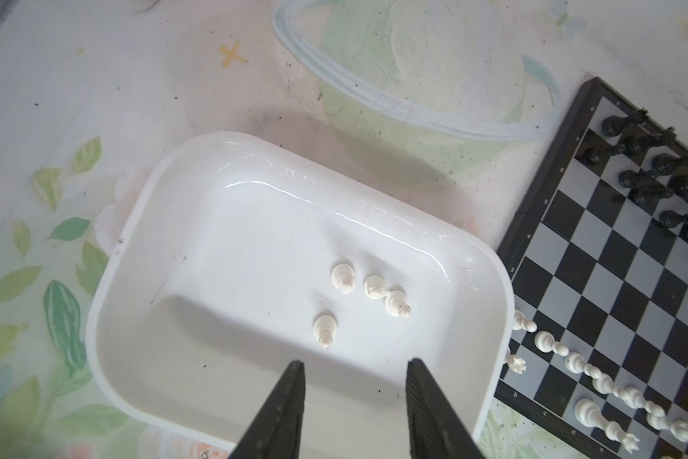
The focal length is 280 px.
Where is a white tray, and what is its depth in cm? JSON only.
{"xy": [235, 237], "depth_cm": 22.7}
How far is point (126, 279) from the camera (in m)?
0.17
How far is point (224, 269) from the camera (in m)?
0.23
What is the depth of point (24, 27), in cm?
21.8
